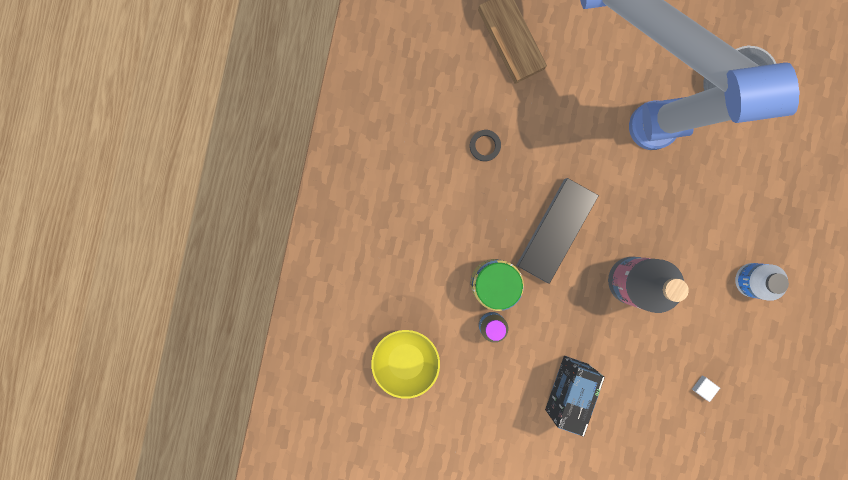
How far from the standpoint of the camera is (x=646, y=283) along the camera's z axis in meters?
1.474

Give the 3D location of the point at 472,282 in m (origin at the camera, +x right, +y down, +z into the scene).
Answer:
(0.074, 0.065, 1.625)

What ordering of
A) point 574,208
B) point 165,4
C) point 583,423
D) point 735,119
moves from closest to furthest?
point 735,119, point 583,423, point 574,208, point 165,4

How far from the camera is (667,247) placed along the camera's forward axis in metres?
1.694

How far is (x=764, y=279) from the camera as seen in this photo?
5.210 feet

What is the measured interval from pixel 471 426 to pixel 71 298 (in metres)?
1.043

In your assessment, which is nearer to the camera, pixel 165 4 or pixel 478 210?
pixel 478 210

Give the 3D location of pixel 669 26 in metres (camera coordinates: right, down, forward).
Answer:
(0.283, -0.246, 1.232)

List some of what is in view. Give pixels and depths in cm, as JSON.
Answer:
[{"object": "box", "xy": [574, 395], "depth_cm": 153.5}, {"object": "jar", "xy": [497, 284], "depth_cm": 158.1}]

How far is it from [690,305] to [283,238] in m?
0.949

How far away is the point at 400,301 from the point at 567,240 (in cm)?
27.9

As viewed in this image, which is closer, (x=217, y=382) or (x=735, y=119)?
(x=735, y=119)

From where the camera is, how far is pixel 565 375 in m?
1.618

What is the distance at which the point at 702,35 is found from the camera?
1204mm

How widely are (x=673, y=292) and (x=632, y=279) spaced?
4.66 inches

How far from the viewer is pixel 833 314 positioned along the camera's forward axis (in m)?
1.694

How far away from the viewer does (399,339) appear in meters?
1.682

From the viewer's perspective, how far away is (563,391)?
1.588 m
